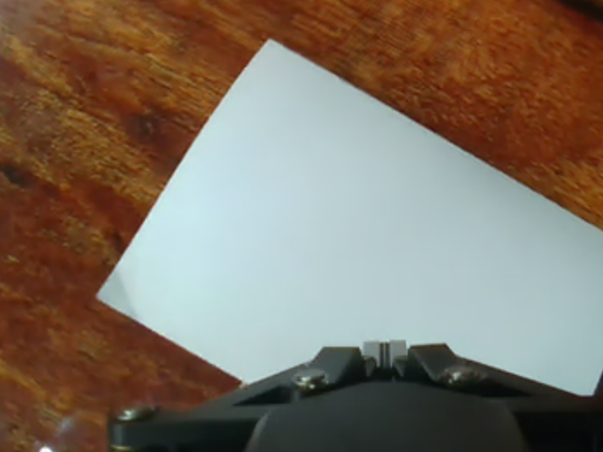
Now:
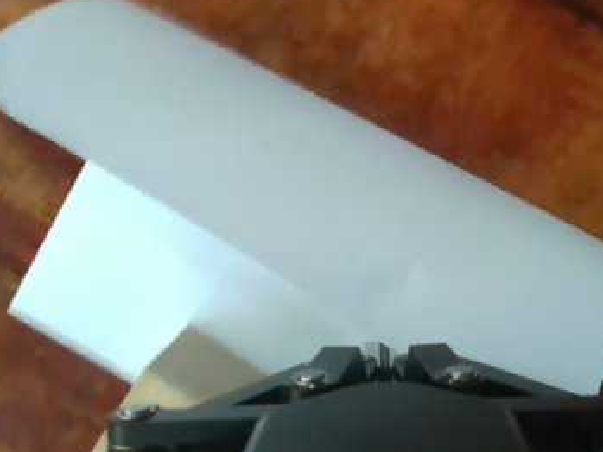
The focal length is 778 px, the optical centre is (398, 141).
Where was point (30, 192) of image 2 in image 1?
[149, 186]
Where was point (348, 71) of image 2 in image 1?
[434, 86]
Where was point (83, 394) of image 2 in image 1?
[190, 374]
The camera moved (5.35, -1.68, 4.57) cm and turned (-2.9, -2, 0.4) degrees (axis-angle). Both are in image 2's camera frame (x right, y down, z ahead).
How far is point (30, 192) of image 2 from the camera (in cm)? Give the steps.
In image 1: (149, 186)
Lens distortion: small
Without the rotation = (149, 186) rotated by (2.9, 2, -0.4) degrees = (179, 148)
Shift in x = 179 - 30 = 149 px
Pixels from centre = 179 - 398 = -219 px
Depth = (focal length × move right - pixels from centre × move ahead) / shift = (778 × 5.35 - (-219) × 4.57) / 149 = (4162.3 - (-1000.83)) / 149 = 5163.13 / 149 = 34.7 cm
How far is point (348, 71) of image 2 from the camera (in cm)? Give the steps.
In image 1: (434, 86)
Lens distortion: small
Without the rotation = (434, 86) rotated by (2.9, 2, -0.4) degrees = (461, 46)
Shift in x = 461 - 348 = 113 px
Pixels from centre = 461 - 398 = 63 px
Depth = (focal length × move right - pixels from centre × move ahead) / shift = (778 × 5.35 - 63 × 4.57) / 113 = (4162.3 - 287.91) / 113 = 3874.39 / 113 = 34.3 cm
